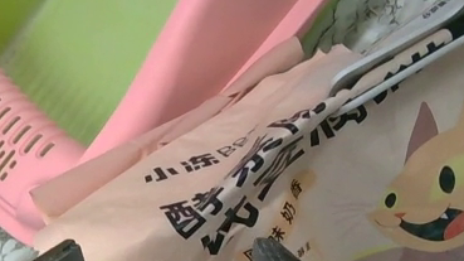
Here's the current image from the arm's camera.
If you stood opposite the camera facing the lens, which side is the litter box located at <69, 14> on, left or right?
right
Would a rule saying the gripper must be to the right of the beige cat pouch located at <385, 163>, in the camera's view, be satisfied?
no
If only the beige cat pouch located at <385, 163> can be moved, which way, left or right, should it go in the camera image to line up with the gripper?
left
